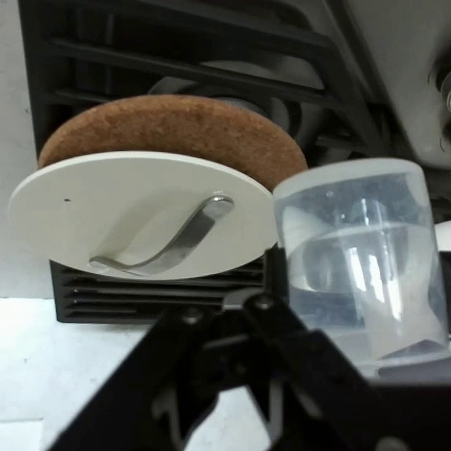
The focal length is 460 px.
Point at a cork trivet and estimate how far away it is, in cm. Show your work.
Location: (185, 126)
Endpoints: (60, 126), (300, 149)
Span in pixels = √((300 − 60)² + (149 − 126)²) = 241 px
True span ≈ 14.3 cm
Depth = focal length × true span / span in pixels = 460 × 14.3 / 241 = 27.3 cm
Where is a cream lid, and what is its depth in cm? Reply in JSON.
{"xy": [141, 212], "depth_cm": 32.9}
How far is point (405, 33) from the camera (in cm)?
28.6
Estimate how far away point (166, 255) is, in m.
0.334
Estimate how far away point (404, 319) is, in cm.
14.7
